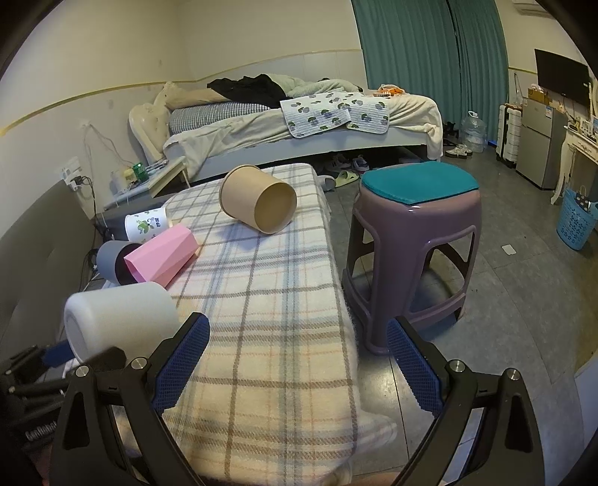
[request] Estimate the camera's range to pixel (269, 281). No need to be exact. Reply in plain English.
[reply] 25 centimeters.
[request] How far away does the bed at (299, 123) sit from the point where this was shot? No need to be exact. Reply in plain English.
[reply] Maybe 127 centimeters.
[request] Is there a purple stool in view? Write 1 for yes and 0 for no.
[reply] 1
